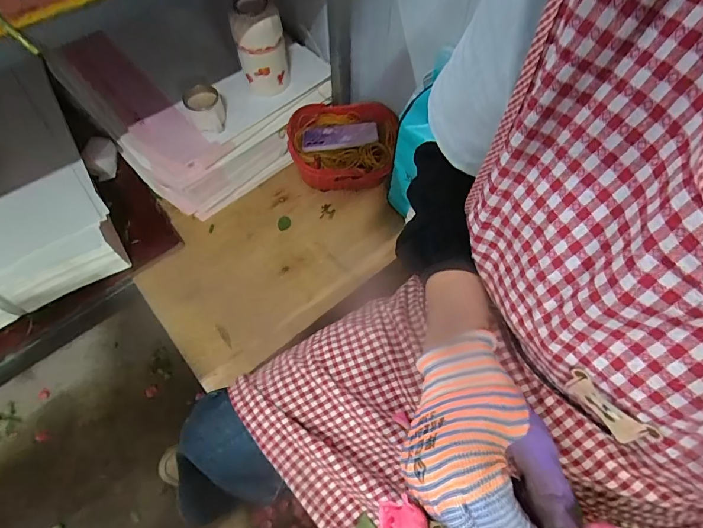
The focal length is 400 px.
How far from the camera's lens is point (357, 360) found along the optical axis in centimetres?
47.8

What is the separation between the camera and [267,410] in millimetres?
472

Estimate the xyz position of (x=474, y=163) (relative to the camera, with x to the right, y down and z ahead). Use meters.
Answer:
(0.091, -0.074, 0.298)

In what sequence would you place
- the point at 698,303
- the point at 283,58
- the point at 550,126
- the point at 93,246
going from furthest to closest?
the point at 283,58, the point at 93,246, the point at 550,126, the point at 698,303

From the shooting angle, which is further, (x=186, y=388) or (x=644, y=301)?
(x=186, y=388)

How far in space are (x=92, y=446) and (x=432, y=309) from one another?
38.55 inches

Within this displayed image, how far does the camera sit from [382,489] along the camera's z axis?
0.426m

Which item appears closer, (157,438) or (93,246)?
(93,246)

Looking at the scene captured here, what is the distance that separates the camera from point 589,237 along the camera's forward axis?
0.200m

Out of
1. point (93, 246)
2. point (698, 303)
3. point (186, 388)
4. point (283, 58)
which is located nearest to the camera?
point (698, 303)

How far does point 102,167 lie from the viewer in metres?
0.872

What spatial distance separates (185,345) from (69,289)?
0.242 meters

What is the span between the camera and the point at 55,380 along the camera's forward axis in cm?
101.0

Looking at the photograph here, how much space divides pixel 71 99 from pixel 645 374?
1.080m

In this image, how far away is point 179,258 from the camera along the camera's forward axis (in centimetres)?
82.5

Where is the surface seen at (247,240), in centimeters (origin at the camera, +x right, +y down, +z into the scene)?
(-22.4, -5.1, 86.0)

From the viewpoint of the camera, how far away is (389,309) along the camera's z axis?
0.498m

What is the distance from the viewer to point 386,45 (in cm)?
87.8

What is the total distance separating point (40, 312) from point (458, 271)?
0.810 meters

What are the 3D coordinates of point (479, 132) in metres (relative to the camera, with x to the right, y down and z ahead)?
(0.088, -0.090, 0.275)

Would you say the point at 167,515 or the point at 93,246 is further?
the point at 167,515

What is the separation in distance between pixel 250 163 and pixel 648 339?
80.0 centimetres

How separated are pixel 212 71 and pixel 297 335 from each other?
0.555 meters
